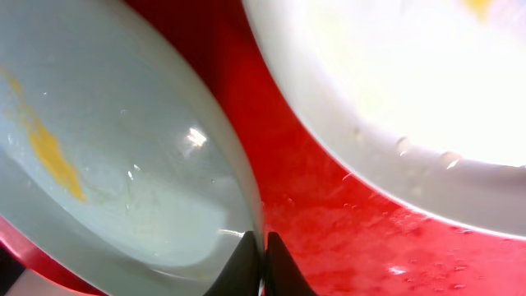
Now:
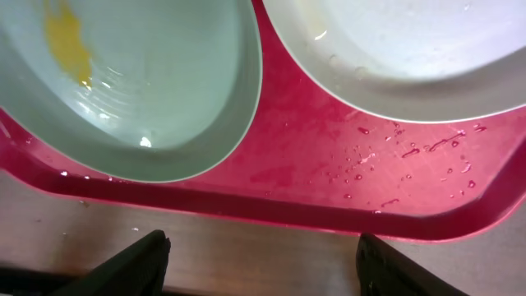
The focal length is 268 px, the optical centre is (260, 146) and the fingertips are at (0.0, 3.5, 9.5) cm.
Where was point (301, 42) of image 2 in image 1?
[348, 130]
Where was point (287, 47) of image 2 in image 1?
[324, 144]
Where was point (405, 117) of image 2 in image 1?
out of view
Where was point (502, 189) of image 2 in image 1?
out of view
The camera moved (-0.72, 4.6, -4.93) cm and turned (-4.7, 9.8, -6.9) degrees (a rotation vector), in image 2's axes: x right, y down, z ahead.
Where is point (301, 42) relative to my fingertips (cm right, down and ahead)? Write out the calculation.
Match in image 1: (348, 130)
Lens distortion: small
With the camera's turn undone = (348, 130) rotated by (4.7, -9.8, 6.9) degrees = (302, 117)
Shift in y = 117 - 42 = 75 px
Pixels from centre = 117 - 146 = -29 px
Depth = (focal length * move down - pixels from centre * move ahead) / shift = (268 * 4.6 - (-29) * (-4.93)) / 75 = (1232.8 - 142.97) / 75 = 1089.83 / 75 = 14.5 cm
Right of the camera = (x - centre x) * depth / focal length = (301 - 260) * 14.5 / 268 = 2.2 cm
Down from the camera = (y - centre y) * depth / focal length = (42 - 146) * 14.5 / 268 = -5.6 cm
Offset = (right, down, depth) - fingertips = (2.2, -5.6, 14.5) - (0.0, 3.5, 9.5) = (2.2, -9.1, 5.0) cm
Between the fingers? no
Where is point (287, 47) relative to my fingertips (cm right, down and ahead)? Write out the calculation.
Match in image 1: (324, 144)
Lens distortion: small
With the camera's turn undone = (324, 144) rotated by (4.7, -9.8, 6.9) degrees = (278, 127)
Shift in y = 127 - 47 = 80 px
Pixels from centre = 127 - 146 = -19 px
Depth = (focal length * move down - pixels from centre * move ahead) / shift = (268 * 4.6 - (-19) * (-4.93)) / 80 = (1232.8 - 93.67) / 80 = 1139.13 / 80 = 14.2 cm
Right of the camera = (x - centre x) * depth / focal length = (287 - 260) * 14.2 / 268 = 1.4 cm
Down from the camera = (y - centre y) * depth / focal length = (47 - 146) * 14.2 / 268 = -5.2 cm
Offset = (right, down, depth) - fingertips = (1.4, -5.2, 14.2) - (0.0, 3.5, 9.5) = (1.4, -8.7, 4.7) cm
Between the fingers? no
